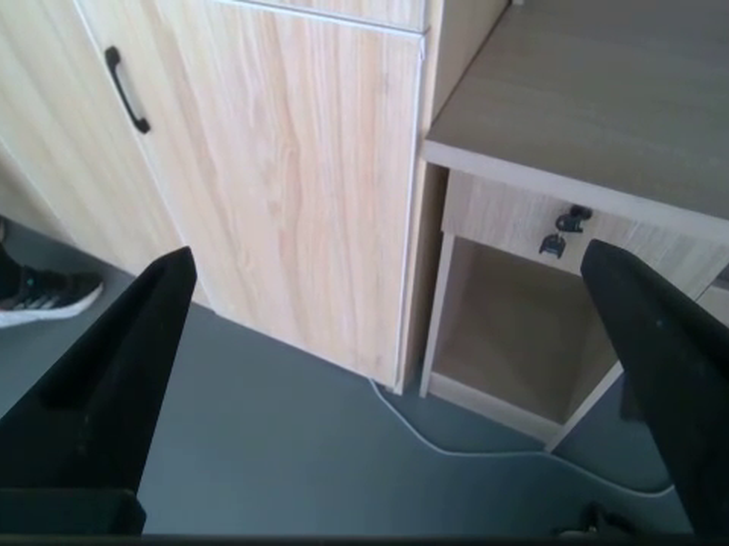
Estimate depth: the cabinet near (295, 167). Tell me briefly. Estimated at 585 millimeters.
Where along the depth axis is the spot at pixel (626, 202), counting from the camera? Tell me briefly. It's roughly 443 millimeters from the lens.
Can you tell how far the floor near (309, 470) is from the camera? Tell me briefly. Roughly 931 millimeters from the viewpoint.
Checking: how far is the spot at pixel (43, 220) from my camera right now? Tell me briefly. The camera is 1119 millimeters from the spot at pixel (43, 220).
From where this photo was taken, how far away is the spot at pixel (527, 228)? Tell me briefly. Looks like 520 millimeters.
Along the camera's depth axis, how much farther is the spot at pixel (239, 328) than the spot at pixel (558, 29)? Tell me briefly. 525 millimeters, approximately.
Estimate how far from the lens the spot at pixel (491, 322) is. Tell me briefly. 973 millimeters or so.
